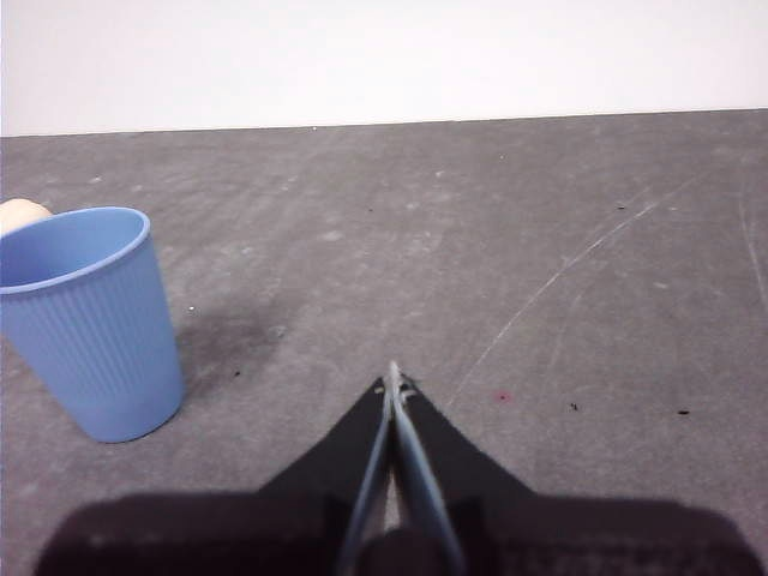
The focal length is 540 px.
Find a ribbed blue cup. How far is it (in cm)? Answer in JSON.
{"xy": [84, 309], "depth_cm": 24.2}
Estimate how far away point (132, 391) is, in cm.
27.5
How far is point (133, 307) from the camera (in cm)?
25.7
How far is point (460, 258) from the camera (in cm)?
42.1
